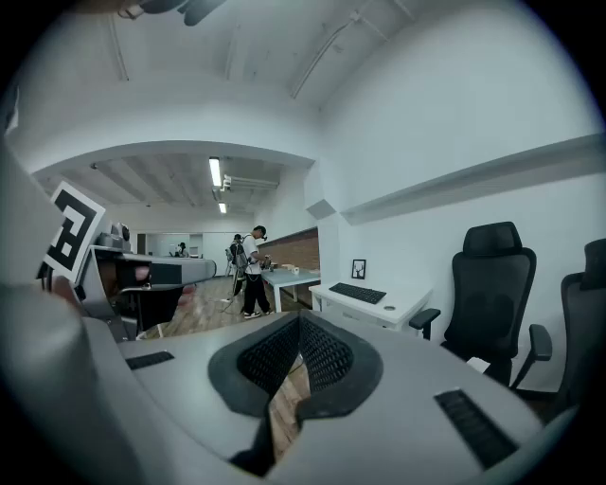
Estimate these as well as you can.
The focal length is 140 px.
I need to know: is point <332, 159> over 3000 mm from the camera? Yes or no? No.
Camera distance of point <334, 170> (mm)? The camera is 1546 mm from point <334, 170>.
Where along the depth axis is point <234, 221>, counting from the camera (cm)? Roughly 581.4 cm from the viewpoint.
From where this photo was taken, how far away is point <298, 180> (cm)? Roughly 244.8 cm from the viewpoint.
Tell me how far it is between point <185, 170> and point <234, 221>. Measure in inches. Around 121.7 in.
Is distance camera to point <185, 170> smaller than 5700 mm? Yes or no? Yes.
